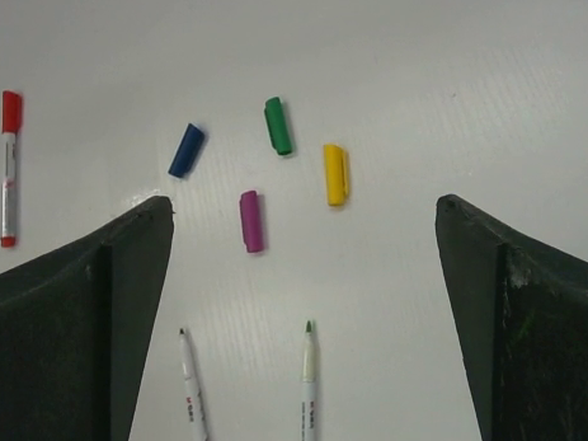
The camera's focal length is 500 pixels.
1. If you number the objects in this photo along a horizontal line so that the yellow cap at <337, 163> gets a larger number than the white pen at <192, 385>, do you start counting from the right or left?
left
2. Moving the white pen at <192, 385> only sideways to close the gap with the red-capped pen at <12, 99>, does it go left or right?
left
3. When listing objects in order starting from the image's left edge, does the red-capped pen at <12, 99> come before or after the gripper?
before
